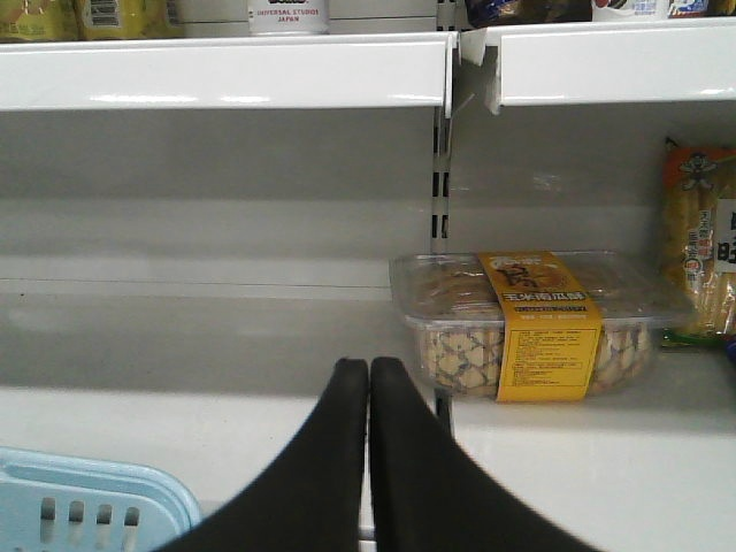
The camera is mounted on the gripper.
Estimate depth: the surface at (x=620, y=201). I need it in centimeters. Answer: It's roughly 61.2 centimeters from the lens.
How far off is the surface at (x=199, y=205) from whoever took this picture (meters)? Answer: Close to 0.668 meters.
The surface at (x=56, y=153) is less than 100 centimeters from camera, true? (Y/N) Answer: Y.
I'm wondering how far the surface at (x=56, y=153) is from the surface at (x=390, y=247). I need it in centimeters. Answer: I'd say 40.4 centimeters.
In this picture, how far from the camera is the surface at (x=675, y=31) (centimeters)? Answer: Maybe 22.0 centimeters.
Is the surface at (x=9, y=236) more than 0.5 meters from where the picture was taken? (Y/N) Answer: Y.
